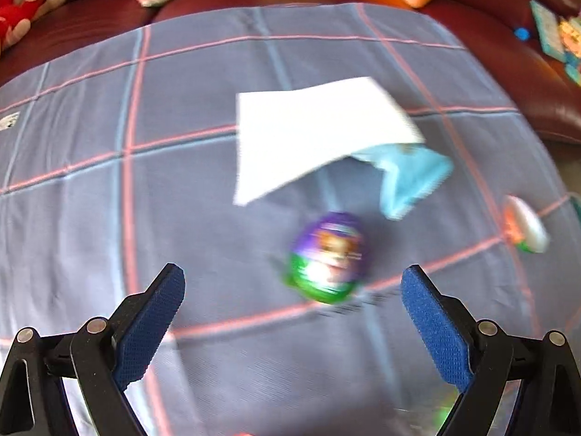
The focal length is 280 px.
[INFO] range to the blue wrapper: 19.5 cm.
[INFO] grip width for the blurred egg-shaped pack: 5.0 cm.
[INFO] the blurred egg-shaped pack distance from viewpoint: 18.4 cm.
